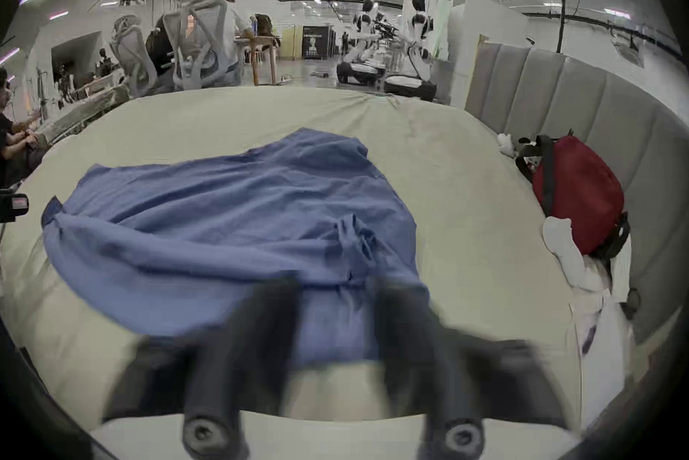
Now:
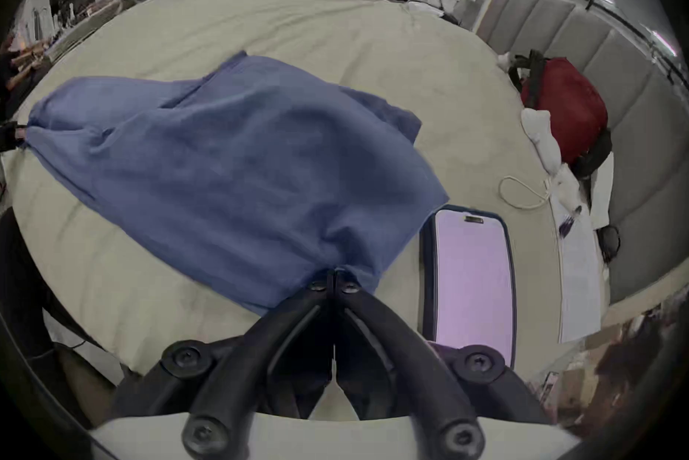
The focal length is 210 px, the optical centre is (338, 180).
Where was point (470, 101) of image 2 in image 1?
[498, 253]
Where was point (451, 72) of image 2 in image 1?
[472, 212]
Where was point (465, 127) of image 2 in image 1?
[499, 305]
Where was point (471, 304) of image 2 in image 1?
out of view
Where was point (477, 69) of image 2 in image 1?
[490, 181]
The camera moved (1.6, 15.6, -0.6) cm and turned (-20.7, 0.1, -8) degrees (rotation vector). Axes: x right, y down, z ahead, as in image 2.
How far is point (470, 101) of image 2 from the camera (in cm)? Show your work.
Match in image 1: (498, 253)
Lens distortion: too large to triangulate
Depth ~ 25.1 cm
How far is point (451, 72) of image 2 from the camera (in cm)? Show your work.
Match in image 1: (472, 212)
Lens distortion: too large to triangulate
Depth ~ 29.3 cm
